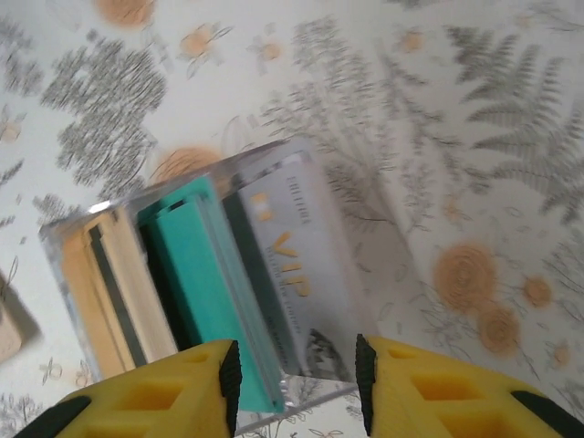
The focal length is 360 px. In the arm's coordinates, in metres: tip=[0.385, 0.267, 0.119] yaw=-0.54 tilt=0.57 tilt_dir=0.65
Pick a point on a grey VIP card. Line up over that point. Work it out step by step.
Grey VIP card: pixel (292, 256)
Going straight down, the gripper lands at: (271, 322)
Offset right in the picture: about 0.008 m
Offset up in the picture: about 0.025 m
Picture right, in the arm's axes = (cos(yaw), sin(yaw)) = (cos(-0.54), sin(-0.54)) = (0.858, -0.514)
Picture up, in the arm's axes = (-sin(yaw), cos(yaw)) = (0.514, 0.858)
Move = offset right * picture right + offset up * picture up = 0.008 * (0.858, -0.514) + 0.025 * (0.514, 0.858) = (0.020, 0.017) m
Goal = tip + move = (0.385, 0.267) + (0.020, 0.017) = (0.405, 0.284) m
Length of the move = sqrt(0.020^2 + 0.017^2) = 0.026 m
Lined up to begin with (within 0.02 m)? 0.026 >= 0.02, so no
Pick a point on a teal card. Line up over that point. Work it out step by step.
Teal card: pixel (202, 284)
Going straight down, the gripper lands at: (271, 322)
Offset right in the picture: about -0.026 m
Offset up in the picture: about 0.015 m
Picture right, in the arm's axes = (cos(yaw), sin(yaw)) = (cos(-0.54), sin(-0.54)) = (0.858, -0.514)
Picture up, in the arm's axes = (-sin(yaw), cos(yaw)) = (0.514, 0.858)
Move = offset right * picture right + offset up * picture up = -0.026 * (0.858, -0.514) + 0.015 * (0.514, 0.858) = (-0.015, 0.026) m
Goal = tip + move = (0.385, 0.267) + (-0.015, 0.026) = (0.370, 0.293) m
Length of the move = sqrt((-0.015)^2 + 0.026^2) = 0.030 m
Lined up to begin with (within 0.02 m)? 0.030 >= 0.02, so no
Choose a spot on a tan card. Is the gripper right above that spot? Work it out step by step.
Tan card: pixel (137, 287)
Going straight down, the gripper lands at: (271, 322)
Offset right in the picture: about -0.049 m
Offset up in the picture: about 0.014 m
Picture right, in the arm's axes = (cos(yaw), sin(yaw)) = (cos(-0.54), sin(-0.54)) = (0.858, -0.514)
Picture up, in the arm's axes = (-sin(yaw), cos(yaw)) = (0.514, 0.858)
Move = offset right * picture right + offset up * picture up = -0.049 * (0.858, -0.514) + 0.014 * (0.514, 0.858) = (-0.035, 0.037) m
Goal = tip + move = (0.385, 0.267) + (-0.035, 0.037) = (0.350, 0.304) m
Length of the move = sqrt((-0.035)^2 + 0.037^2) = 0.051 m
Lined up (within 0.02 m)? 0.051 >= 0.02, so no
